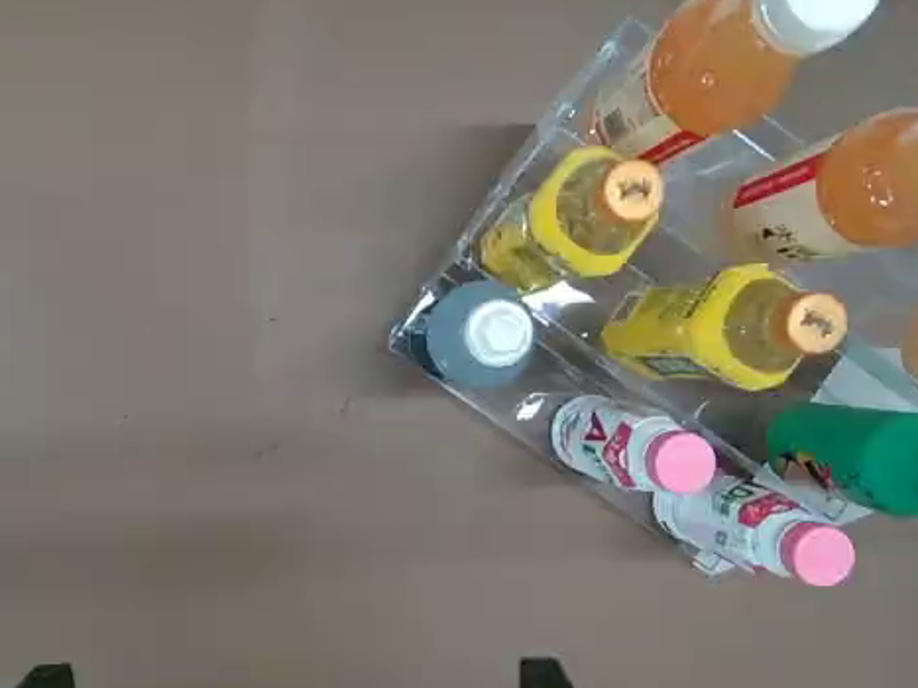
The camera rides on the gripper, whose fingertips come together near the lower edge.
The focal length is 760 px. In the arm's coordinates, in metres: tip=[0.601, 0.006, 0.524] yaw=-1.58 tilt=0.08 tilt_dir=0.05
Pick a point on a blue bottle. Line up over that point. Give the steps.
Blue bottle: at (480, 335)
Where the gripper would land: (342, 439)
Error right in the picture ≈ 0.085 m
Error up in the picture ≈ 0.081 m
Picture right, in the arm's axes = (cos(yaw), sin(yaw)) = (cos(-1.58), sin(-1.58)) = (-0.009, -1.000)
Picture up, in the arm's axes = (-sin(yaw), cos(yaw)) = (1.000, -0.009)
Move = error right × picture right + error up × picture up = 0.085 × (-0.009, -1.000) + 0.081 × (1.000, -0.009) = (0.080, -0.086) m
New position = tip + move = (0.601, 0.006) + (0.080, -0.086) = (0.681, -0.080) m
Distance to move = √(0.080² + (-0.086)²) = 0.117 m
Already lined up (within 0.02 m)? 0.117 ≥ 0.02, so no
